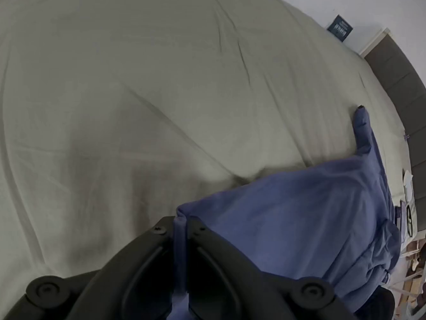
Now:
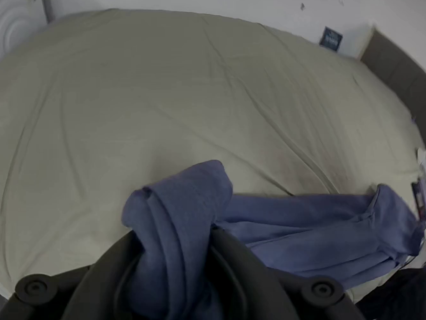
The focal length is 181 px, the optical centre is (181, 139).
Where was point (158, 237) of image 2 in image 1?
moved
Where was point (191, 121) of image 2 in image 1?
[197, 127]
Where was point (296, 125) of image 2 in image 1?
[320, 140]
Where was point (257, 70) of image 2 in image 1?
[278, 52]
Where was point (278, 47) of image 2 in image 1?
[294, 25]
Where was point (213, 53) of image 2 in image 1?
[224, 17]
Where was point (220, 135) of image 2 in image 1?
[238, 155]
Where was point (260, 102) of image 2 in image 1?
[284, 101]
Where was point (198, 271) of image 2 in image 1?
on the gripper
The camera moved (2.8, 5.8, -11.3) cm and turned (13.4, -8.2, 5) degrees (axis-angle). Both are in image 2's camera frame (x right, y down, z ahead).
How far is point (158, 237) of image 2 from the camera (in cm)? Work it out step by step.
Match in image 1: it moved, so can't triangulate
Estimated depth ≈ 7.9 cm
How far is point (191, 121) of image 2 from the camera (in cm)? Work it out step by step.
Match in image 1: (197, 127)
Lens distortion: small
Corrected for the turn = (197, 127) rotated by (-13.4, 8.2, -5) degrees = (225, 167)
Parallax in y = 167 - 121 = 46 px
Pixels from centre = 167 - 139 = 28 px
Depth = (focal length * move down - pixels from centre * move ahead) / parallax = (181 * 5.8 - 28 * (-11.3)) / 46 = (1049.8 - (-316.4)) / 46 = 1366.2 / 46 = 29.7 cm
